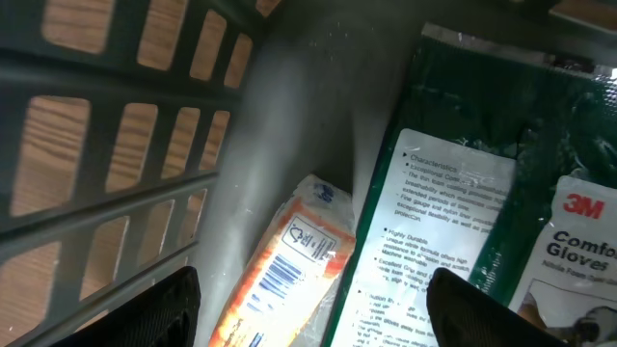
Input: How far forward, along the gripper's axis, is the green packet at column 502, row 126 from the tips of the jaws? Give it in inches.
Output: Looking down the gripper's axis, the fingertips are behind the green packet at column 502, row 126 by 2 in.
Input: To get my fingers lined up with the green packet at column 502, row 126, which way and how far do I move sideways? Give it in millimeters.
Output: To be in line with the green packet at column 502, row 126, the fingertips should slide 83 mm to the right.
